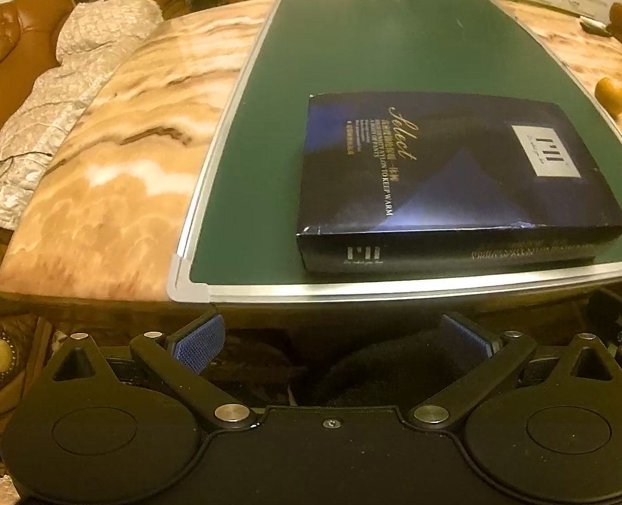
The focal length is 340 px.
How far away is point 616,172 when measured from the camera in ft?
0.938

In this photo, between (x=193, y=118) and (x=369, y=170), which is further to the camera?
(x=193, y=118)

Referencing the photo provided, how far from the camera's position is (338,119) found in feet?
0.909

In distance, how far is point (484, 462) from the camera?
4.4 cm

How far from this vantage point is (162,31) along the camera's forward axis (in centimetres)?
70.3

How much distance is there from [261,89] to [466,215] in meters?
0.343

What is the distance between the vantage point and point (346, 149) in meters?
0.256

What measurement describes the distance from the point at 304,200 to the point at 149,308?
182 mm

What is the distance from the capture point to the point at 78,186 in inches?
15.53

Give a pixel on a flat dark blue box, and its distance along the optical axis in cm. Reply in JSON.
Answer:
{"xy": [454, 178], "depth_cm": 22.9}

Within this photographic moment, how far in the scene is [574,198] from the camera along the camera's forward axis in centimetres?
20.7

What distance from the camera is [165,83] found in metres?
0.511

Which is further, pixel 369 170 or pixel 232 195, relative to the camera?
pixel 232 195

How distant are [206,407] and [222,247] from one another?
0.794 ft

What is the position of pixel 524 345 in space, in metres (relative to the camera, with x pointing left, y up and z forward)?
(-0.062, -0.029, 0.083)

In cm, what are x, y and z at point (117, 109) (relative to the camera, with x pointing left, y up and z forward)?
(35.1, 24.8, 49.3)

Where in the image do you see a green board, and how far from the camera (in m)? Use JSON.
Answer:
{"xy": [359, 56], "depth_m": 0.449}

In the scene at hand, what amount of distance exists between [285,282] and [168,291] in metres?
0.103

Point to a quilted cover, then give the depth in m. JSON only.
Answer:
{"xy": [75, 79], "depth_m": 0.856}

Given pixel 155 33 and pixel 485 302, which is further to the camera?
pixel 155 33
